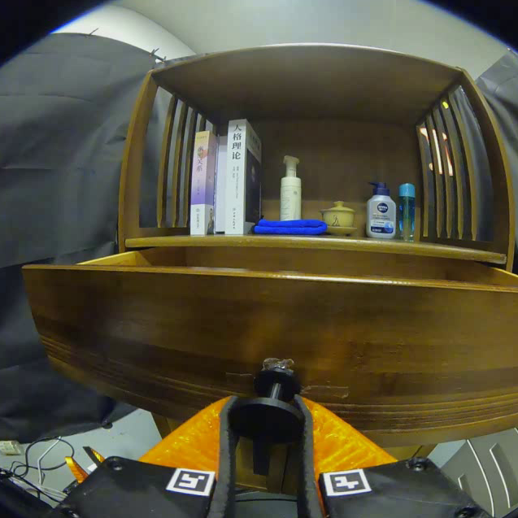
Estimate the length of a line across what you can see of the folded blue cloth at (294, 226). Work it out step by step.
Actual span: about 13.5 cm
Endpoints: (254, 226), (327, 227)
Span in pixels = sqrt((327 - 254)^2 + (227 - 226)^2) = 73 px
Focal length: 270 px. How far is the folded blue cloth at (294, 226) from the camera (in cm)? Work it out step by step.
Depth = focal length * actual span / span in pixels = 270 * 13.5 / 73 = 49.9 cm
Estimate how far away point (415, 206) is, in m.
0.547
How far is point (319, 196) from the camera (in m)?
0.592
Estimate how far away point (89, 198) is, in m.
0.711
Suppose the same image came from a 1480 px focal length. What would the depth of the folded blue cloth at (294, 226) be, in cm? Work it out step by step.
Depth = focal length * actual span / span in pixels = 1480 * 13.5 / 73 = 273.7 cm
